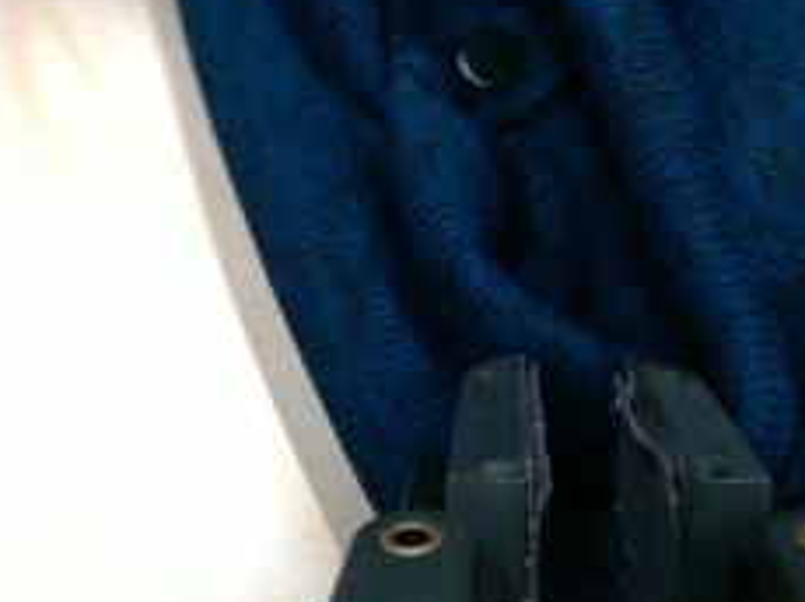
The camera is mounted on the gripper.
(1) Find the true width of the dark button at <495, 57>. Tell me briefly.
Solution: Something like 0.4 in.
